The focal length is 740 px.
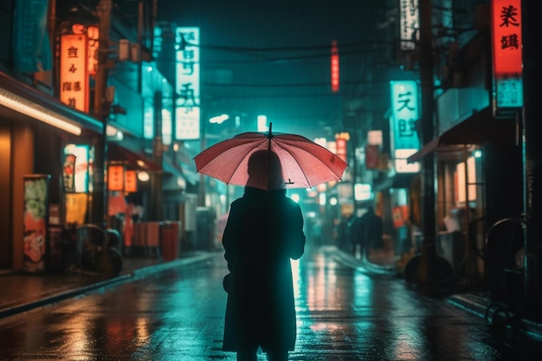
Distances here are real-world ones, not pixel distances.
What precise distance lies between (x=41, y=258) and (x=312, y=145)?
16.0m

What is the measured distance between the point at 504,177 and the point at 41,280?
453 inches

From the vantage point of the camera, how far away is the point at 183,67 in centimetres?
3716

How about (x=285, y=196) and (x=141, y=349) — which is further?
(x=141, y=349)

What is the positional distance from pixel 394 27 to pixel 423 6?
80.3 feet

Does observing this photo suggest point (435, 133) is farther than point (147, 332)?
Yes

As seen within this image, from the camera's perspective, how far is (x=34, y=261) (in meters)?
20.6

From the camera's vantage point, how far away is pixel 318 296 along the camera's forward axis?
1597 cm

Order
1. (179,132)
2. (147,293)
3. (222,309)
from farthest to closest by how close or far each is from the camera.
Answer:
(179,132)
(147,293)
(222,309)

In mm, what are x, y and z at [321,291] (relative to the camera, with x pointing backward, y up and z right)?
(-17312, -2598, 1187)

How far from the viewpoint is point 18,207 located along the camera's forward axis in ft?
71.9

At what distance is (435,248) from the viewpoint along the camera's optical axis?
59.5ft

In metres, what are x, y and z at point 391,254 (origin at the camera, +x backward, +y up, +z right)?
(-40.78, -4.06, 6.67)

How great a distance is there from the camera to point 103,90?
2206 centimetres

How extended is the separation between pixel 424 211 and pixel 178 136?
21703 mm

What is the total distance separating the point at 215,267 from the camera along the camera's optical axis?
1120 inches

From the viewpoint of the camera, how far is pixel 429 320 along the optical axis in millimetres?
11898

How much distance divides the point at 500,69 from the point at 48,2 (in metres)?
13.6

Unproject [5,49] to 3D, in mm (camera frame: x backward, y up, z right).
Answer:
(-20562, 3640, -7388)

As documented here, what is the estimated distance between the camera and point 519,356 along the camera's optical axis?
866cm

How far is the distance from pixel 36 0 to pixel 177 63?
16893mm

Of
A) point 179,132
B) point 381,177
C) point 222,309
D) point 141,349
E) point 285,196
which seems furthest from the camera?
point 381,177

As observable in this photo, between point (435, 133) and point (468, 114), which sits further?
point (435, 133)
